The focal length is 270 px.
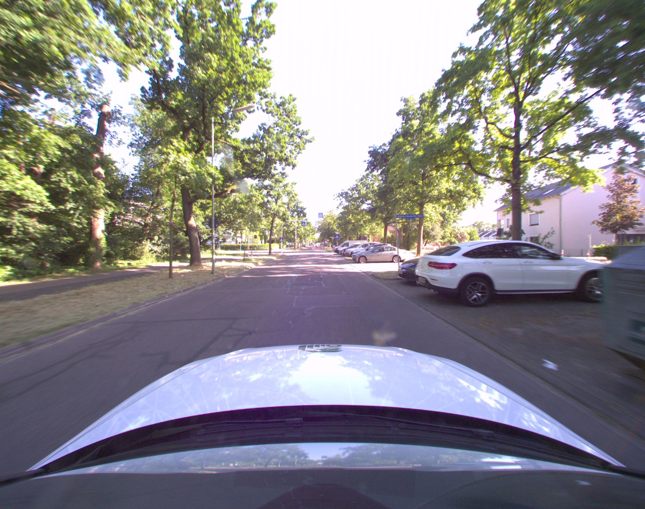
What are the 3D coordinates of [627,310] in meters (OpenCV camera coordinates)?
(3.40, 0.61, 3.07)

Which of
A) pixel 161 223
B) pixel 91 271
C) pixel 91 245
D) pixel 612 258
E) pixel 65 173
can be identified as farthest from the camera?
pixel 161 223

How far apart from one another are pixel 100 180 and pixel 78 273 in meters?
6.02

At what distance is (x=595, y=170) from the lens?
1347 cm

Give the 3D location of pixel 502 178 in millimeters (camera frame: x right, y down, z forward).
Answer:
(8707, -3652, 12923)

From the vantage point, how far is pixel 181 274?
12415mm

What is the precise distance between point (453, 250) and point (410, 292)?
219cm

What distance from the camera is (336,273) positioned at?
46.7 ft

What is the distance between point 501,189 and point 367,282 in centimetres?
1112

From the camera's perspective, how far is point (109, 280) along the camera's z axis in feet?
35.6

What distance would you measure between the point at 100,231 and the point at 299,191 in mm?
23884

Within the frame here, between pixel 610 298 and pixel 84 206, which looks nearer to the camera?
pixel 610 298

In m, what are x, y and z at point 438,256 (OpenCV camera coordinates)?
(2.99, 0.04, 6.96)

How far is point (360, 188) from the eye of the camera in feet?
110

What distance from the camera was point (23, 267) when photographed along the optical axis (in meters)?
12.6

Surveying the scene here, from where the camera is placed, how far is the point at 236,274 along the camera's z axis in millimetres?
14935

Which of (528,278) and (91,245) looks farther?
(91,245)

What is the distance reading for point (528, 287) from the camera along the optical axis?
6.72 metres

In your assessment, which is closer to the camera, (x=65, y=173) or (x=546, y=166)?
(x=65, y=173)

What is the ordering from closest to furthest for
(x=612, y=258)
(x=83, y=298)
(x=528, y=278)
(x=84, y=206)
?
1. (x=612, y=258)
2. (x=528, y=278)
3. (x=83, y=298)
4. (x=84, y=206)

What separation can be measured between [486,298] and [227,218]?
31.7m

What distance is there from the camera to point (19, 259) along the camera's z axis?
12529 millimetres

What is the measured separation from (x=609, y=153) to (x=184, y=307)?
16630mm
